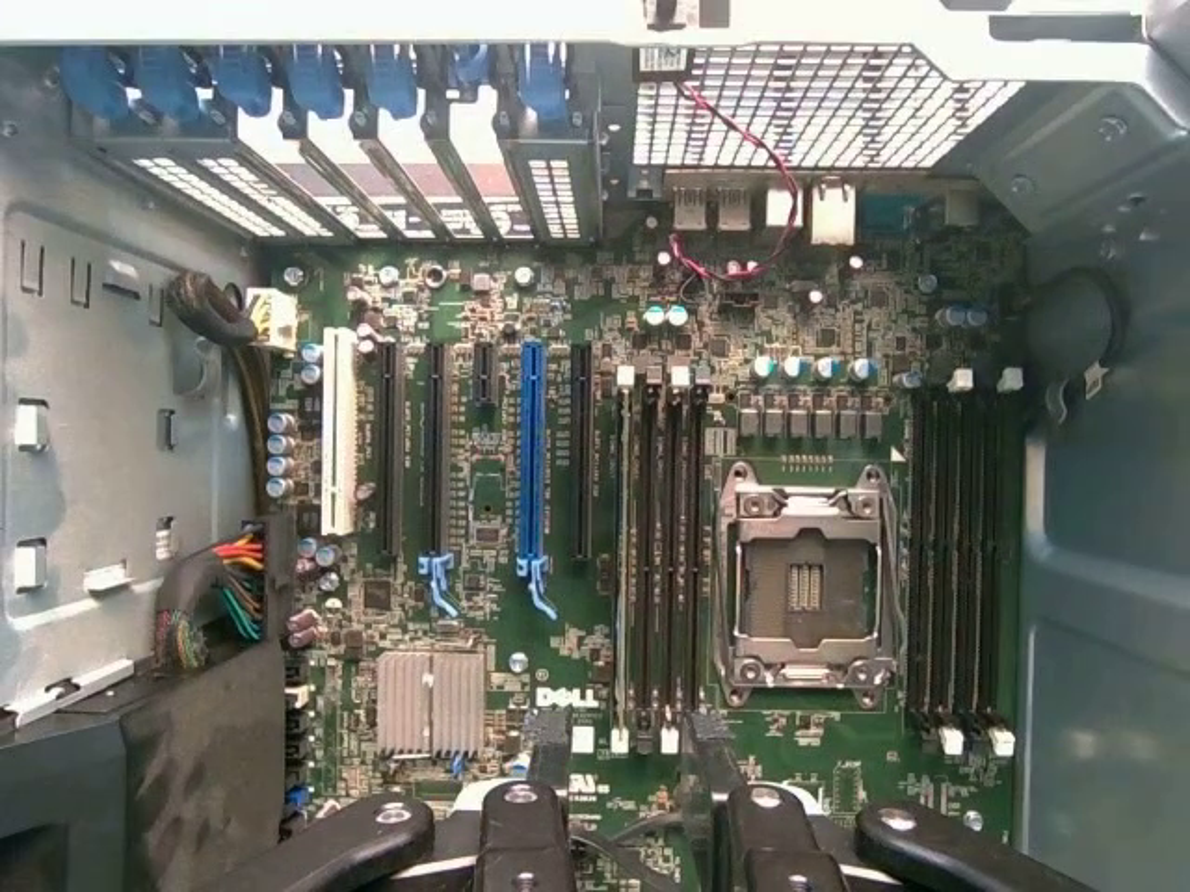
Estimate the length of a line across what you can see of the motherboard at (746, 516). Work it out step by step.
True size ≈ 30.6 cm
Edge pixels: (297, 511), (1015, 519)
Size in pixels = √((1015 − 297)² + (519 − 511)²) = 718 px
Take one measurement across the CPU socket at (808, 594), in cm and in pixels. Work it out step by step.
True size ≈ 8.5 cm
Edge pixels: (807, 689), (811, 488)
Size in pixels = √((811 − 807)² + (689 − 488)²) = 201 px
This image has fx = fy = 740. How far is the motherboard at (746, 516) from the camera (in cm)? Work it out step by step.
Depth = focal length × true size ÷ size in pixels = 740 × 30.6 ÷ 718 = 31.5 cm
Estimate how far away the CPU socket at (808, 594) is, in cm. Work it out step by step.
Depth = focal length × true size ÷ size in pixels = 740 × 8.5 ÷ 201 = 31.3 cm
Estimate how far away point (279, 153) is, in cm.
22.1
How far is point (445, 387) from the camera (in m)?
0.308
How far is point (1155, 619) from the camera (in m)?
0.234
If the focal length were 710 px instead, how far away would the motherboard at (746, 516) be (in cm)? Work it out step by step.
Depth = focal length × true size ÷ size in pixels = 710 × 30.6 ÷ 718 = 30.3 cm
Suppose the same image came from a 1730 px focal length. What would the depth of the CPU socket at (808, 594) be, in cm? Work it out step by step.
Depth = focal length × true size ÷ size in pixels = 1730 × 8.5 ÷ 201 = 73.2 cm
